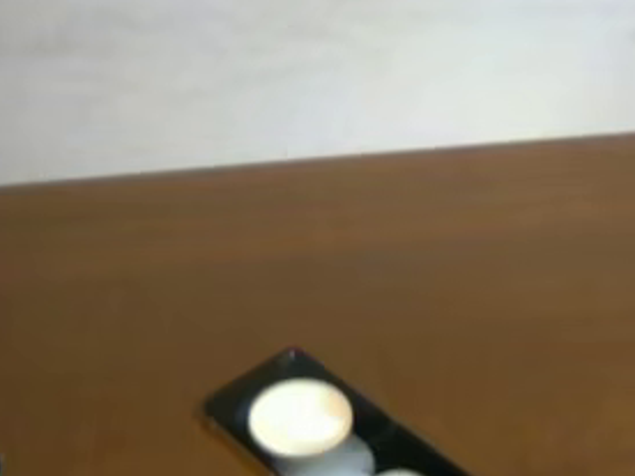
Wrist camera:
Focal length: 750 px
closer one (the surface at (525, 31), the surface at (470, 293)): the surface at (470, 293)
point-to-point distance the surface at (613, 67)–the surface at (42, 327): 20.9 inches
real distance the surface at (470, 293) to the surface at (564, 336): 2.8 inches
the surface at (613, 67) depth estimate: 26.6 inches
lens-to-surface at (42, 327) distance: 19.3 inches
